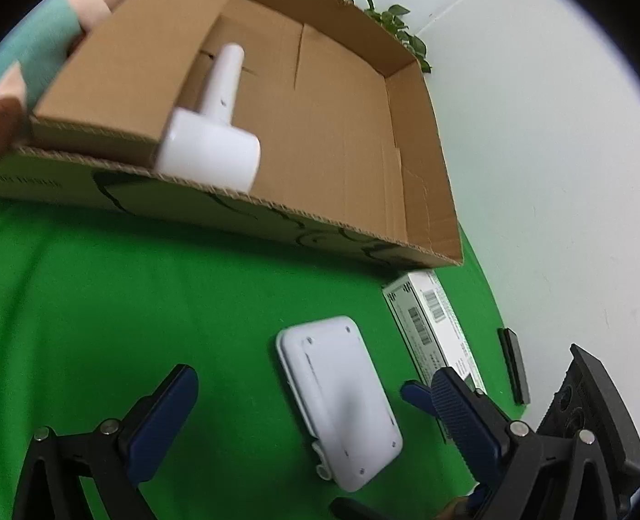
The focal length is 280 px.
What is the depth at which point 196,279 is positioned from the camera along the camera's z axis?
15.6cm

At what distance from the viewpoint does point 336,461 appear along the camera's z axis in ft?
0.410

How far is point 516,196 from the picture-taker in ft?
1.883

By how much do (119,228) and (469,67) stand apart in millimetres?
1071

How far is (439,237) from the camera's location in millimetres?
293

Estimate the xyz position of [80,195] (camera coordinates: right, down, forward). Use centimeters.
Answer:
(-12.4, -3.7, 10.4)

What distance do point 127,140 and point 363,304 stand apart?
8.37 inches

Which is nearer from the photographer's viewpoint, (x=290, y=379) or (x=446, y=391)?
(x=446, y=391)

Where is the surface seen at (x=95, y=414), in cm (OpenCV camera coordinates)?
(-10.4, 6.8, 8.4)

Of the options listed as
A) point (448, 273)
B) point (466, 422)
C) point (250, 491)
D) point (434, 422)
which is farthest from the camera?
point (448, 273)

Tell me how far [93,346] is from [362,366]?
0.157 metres

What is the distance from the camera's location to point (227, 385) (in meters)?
0.136

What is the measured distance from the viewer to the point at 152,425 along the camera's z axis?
0.204 ft

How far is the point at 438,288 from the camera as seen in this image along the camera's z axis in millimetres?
273

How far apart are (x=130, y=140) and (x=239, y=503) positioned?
175 mm

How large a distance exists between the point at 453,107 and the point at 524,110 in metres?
0.254

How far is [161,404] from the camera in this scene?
70 millimetres

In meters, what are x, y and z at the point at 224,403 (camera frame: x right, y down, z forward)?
(-0.051, 0.075, 0.129)

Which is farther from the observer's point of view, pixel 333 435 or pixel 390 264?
pixel 390 264

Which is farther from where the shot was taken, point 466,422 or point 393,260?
point 393,260

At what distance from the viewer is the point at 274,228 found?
0.172 meters

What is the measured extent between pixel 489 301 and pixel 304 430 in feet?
1.759

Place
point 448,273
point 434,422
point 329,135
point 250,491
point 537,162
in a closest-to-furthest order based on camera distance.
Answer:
1. point 250,491
2. point 434,422
3. point 329,135
4. point 448,273
5. point 537,162
